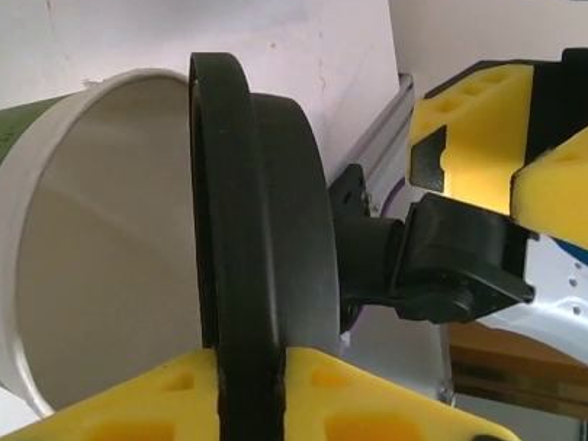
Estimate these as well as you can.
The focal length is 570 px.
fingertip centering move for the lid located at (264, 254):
0.2 cm to the right, 2.5 cm up
